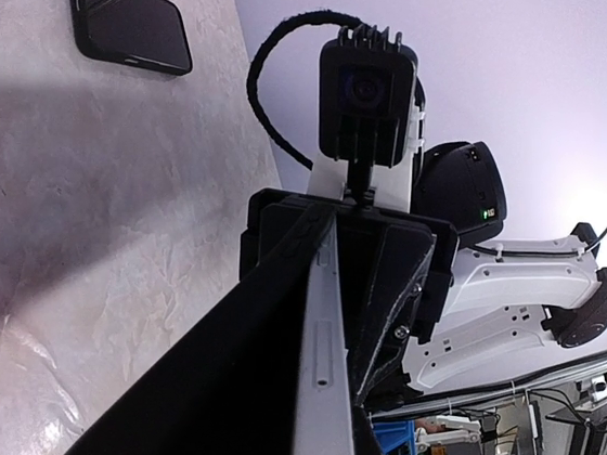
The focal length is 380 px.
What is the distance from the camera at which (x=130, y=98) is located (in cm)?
25.0

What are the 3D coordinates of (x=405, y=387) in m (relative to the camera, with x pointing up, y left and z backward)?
(-0.204, -0.129, -0.447)

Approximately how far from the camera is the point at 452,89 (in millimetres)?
585

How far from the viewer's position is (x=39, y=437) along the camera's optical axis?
0.402 feet

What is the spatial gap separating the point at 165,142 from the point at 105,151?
7.8cm

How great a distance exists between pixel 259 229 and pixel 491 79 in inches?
22.74

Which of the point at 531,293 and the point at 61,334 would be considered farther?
the point at 531,293

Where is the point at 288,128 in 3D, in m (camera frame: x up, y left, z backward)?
(0.167, 0.025, -0.633)

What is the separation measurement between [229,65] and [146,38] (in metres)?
0.22

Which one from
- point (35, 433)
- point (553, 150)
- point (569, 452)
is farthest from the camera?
point (569, 452)

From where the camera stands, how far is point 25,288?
0.14m

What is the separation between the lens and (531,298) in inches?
12.70

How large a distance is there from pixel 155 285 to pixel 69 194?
88mm

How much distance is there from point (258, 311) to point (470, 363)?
1.407 ft

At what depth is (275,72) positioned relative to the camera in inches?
24.16

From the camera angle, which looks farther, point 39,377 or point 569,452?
point 569,452

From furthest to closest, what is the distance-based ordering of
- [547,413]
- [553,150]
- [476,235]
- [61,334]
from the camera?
[547,413]
[553,150]
[476,235]
[61,334]

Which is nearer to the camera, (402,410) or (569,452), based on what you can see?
(402,410)

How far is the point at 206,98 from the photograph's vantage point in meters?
0.38

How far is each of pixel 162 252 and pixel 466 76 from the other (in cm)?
56.2

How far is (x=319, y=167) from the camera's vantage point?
0.585 feet

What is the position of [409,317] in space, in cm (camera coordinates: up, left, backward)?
(-3.8, -4.4, -15.3)

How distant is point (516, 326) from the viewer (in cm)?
39.2
